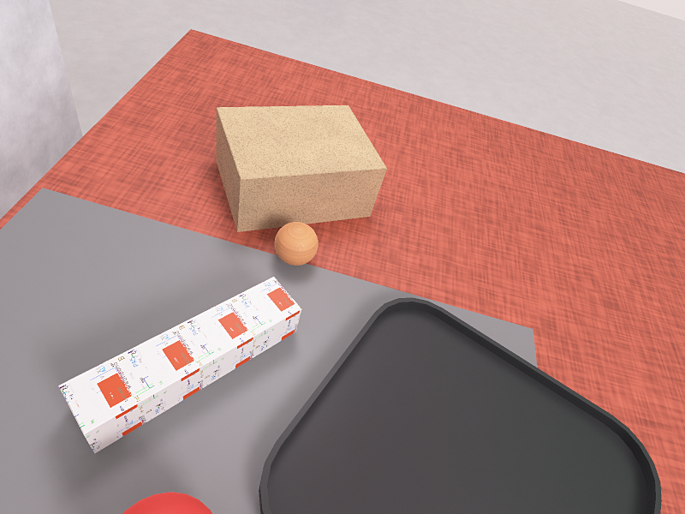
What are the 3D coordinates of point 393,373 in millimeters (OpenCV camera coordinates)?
(49, 111, 441)

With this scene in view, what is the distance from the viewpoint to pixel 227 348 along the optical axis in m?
0.38

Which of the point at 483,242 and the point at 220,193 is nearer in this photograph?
the point at 220,193

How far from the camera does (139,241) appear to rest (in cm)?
48.3

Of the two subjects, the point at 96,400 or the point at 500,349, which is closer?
the point at 96,400

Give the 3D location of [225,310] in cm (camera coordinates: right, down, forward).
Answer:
(-10.2, 4.7, 40.3)

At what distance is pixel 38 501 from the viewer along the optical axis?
1.056 ft

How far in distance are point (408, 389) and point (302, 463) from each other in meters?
0.12

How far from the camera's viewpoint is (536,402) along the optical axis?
0.45 metres

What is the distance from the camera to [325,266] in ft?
1.69

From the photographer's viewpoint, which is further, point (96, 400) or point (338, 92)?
point (338, 92)

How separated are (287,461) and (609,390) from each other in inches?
13.61

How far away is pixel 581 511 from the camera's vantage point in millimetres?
394

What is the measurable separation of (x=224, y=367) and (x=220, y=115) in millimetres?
287

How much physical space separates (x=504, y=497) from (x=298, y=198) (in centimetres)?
34.7

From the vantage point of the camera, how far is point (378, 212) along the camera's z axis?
59.1 centimetres

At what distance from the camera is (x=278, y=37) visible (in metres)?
2.20
